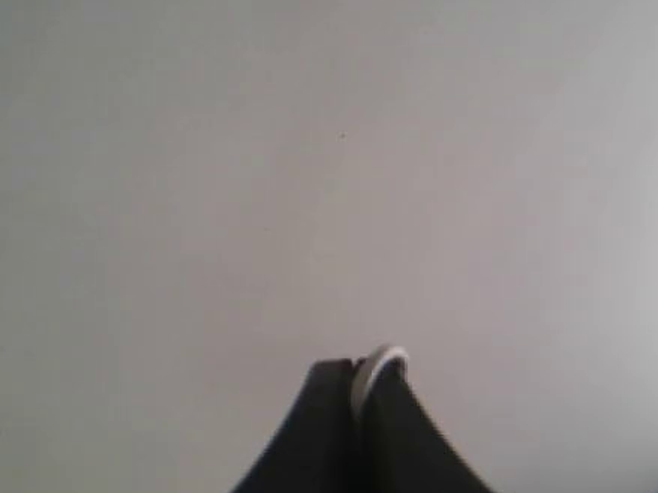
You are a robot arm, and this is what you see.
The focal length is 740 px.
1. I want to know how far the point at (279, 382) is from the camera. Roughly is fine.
That's 82 centimeters.
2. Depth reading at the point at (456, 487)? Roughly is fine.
Its depth is about 8 centimeters.
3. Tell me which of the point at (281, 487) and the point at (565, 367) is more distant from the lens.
That's the point at (565, 367).
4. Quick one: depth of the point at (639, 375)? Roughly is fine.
It's 114 centimeters away.
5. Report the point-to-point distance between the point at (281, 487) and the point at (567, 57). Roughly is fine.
70 centimeters
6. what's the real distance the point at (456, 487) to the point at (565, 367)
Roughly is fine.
Close to 103 centimeters.
